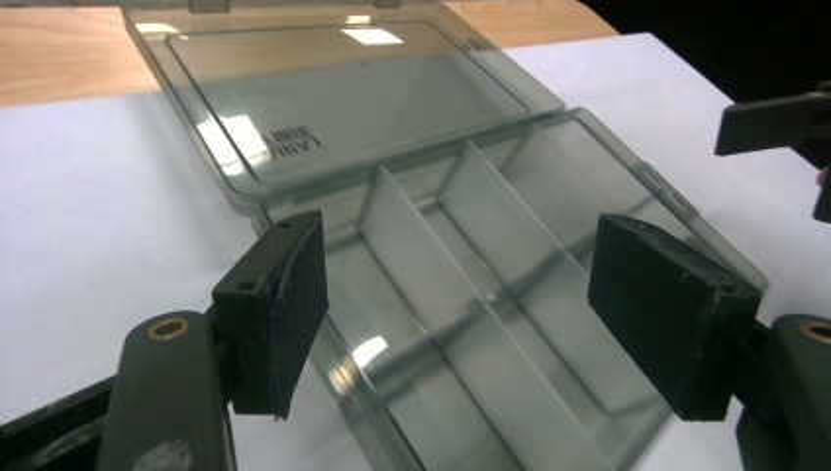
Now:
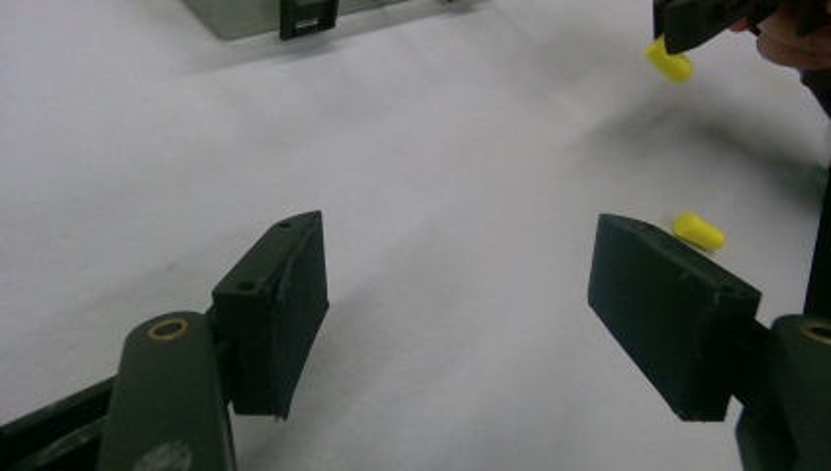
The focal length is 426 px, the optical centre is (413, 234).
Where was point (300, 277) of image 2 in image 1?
on the gripper
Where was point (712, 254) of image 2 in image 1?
out of view
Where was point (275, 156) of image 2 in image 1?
out of view
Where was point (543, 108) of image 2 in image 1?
out of view
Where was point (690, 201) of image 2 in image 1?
out of view
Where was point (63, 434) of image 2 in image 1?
on the gripper
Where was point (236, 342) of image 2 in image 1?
on the gripper
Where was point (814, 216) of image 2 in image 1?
out of view
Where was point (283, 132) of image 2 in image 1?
out of view
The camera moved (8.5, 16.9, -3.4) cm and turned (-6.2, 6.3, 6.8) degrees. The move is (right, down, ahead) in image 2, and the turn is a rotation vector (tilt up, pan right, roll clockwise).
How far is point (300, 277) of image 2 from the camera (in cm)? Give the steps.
Same point in image 1: it moves with the camera, so can't triangulate
Estimated depth ≈ 8.1 cm
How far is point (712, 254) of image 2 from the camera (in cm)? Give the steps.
Same point in image 1: out of view, so can't triangulate
Estimated depth ≈ 21.2 cm
